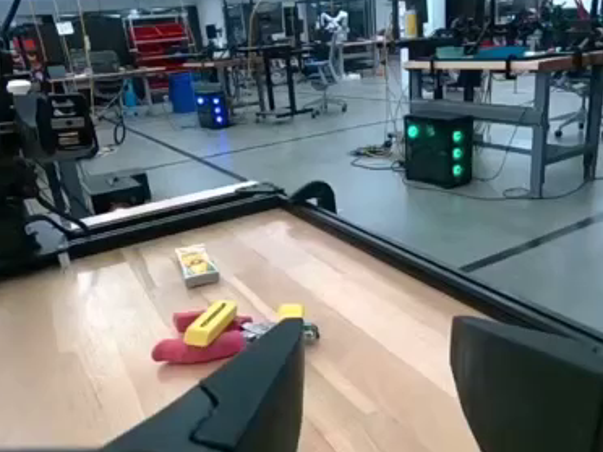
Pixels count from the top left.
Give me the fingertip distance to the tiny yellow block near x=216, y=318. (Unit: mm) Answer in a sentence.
It's 349mm.

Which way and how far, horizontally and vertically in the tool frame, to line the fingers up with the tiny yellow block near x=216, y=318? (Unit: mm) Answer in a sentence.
The gripper should go 109mm to the left and 150mm down.

